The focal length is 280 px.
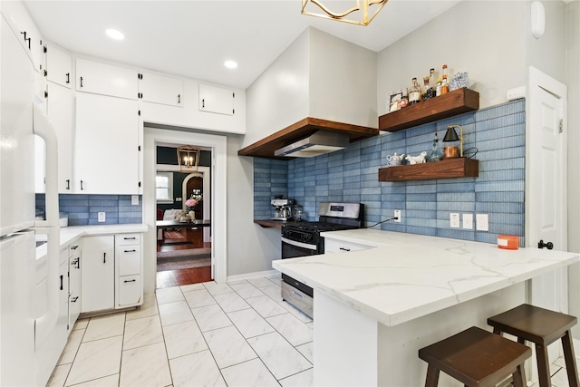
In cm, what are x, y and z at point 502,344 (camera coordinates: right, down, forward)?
(86, 61, 113)

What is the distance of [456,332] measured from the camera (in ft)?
4.26

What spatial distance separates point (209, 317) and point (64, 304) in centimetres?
121

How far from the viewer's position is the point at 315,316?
134cm

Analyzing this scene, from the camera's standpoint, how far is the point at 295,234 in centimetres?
308

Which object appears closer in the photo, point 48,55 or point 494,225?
point 494,225

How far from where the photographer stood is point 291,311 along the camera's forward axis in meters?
2.97

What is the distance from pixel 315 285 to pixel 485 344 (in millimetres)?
739

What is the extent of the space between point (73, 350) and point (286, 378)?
172cm

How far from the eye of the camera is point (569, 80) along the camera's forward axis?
212cm

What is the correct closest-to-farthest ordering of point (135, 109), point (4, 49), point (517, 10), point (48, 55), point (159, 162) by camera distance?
point (4, 49)
point (517, 10)
point (48, 55)
point (135, 109)
point (159, 162)

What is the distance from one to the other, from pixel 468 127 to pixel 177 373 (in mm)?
2726

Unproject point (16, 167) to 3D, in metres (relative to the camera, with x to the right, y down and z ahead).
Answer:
(-0.72, -0.07, 0.74)

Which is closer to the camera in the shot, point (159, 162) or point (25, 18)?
point (25, 18)

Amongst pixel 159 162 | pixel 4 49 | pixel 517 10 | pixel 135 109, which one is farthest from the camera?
pixel 159 162

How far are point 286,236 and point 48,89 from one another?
9.19ft

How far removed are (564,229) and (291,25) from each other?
2.68 meters

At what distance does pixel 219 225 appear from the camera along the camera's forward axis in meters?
3.95

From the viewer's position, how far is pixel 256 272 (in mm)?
4203

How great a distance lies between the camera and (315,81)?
8.09 ft

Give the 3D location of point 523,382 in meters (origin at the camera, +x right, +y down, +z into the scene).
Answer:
(0.93, 0.75, 1.12)

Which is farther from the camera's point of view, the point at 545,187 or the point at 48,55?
the point at 48,55

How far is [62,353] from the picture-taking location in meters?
2.13
